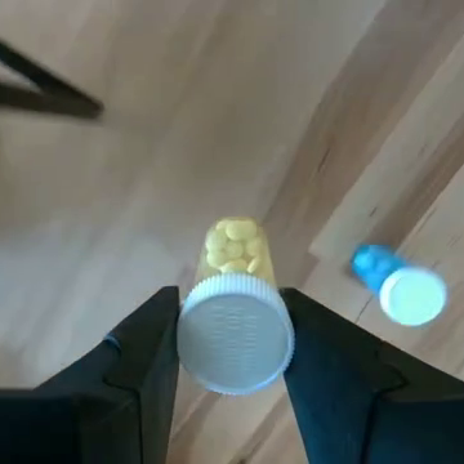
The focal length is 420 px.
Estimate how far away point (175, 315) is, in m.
0.088
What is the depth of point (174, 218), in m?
0.265
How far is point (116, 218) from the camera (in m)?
0.269
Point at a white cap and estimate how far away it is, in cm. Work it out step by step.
Location: (236, 333)
Endpoints: (235, 273), (235, 393)
Size in the image = 393 − 273 = 120 px
Actual size ≈ 2.6 cm
Depth = focal length × actual size / size in the image = 420 × 2.6 / 120 = 9.1 cm
